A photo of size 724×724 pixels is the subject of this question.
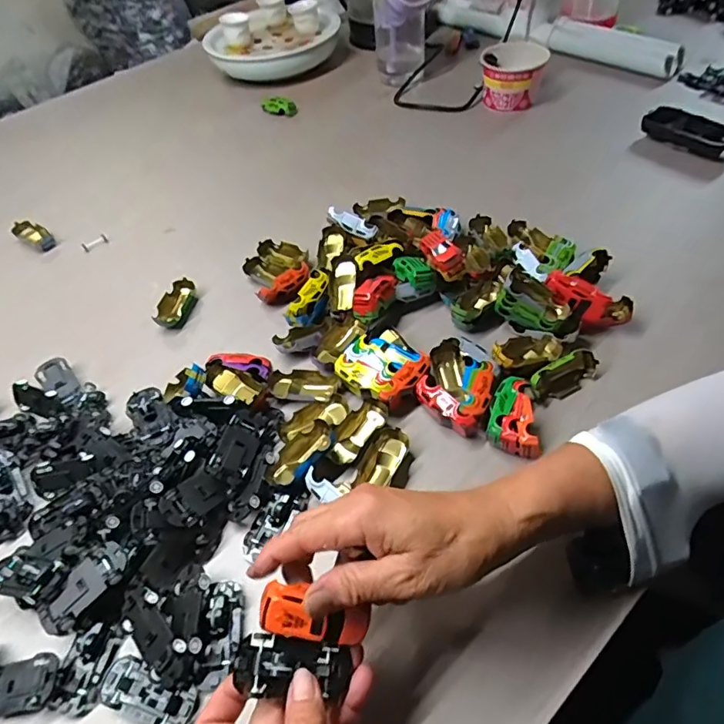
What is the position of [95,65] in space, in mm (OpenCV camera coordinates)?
(-991, -1106, 1894)

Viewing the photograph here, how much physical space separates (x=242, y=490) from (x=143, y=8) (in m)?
2.128

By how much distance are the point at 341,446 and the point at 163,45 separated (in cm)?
213.5

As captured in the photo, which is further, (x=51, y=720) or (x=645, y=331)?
(x=645, y=331)

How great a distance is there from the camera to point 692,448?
31.9cm

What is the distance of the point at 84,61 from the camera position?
1.872 meters

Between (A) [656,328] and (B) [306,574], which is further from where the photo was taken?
(A) [656,328]

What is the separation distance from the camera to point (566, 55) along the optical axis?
79.3cm

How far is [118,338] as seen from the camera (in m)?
0.556

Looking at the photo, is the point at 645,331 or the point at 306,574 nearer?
the point at 306,574

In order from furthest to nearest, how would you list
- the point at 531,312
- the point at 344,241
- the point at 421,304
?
the point at 344,241 → the point at 421,304 → the point at 531,312

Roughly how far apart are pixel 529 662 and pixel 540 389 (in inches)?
8.49

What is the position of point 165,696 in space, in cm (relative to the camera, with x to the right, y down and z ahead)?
(-12.3, 21.0, 31.9)

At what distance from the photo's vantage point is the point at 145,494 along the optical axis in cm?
37.4

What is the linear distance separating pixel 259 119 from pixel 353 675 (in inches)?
32.14

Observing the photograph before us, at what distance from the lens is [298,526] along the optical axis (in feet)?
0.970

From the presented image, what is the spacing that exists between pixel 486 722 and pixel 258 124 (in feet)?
2.769

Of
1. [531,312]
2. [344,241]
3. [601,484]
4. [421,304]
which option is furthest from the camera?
[344,241]

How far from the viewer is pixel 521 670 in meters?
0.321

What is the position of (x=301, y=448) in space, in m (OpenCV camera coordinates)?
(-0.051, 0.073, 0.427)

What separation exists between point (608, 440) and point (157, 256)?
0.547 m

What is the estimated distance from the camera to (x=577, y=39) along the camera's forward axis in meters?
0.782

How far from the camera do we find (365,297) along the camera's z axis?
492 millimetres
